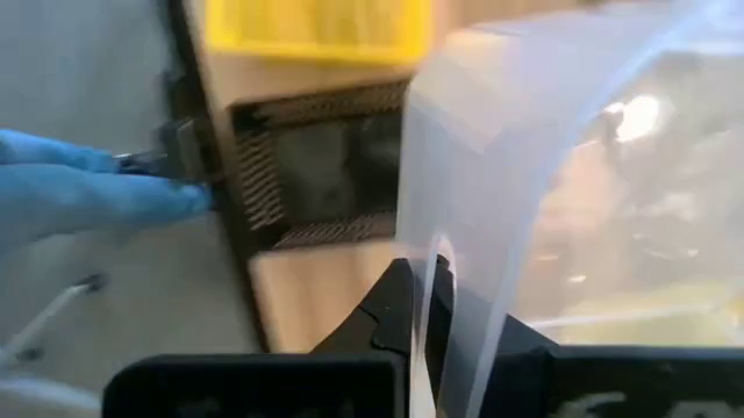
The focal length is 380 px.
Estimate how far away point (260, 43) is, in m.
0.290
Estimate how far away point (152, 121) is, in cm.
117.6
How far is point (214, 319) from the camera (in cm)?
121.2
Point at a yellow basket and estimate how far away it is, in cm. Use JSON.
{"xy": [357, 30], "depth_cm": 30.9}
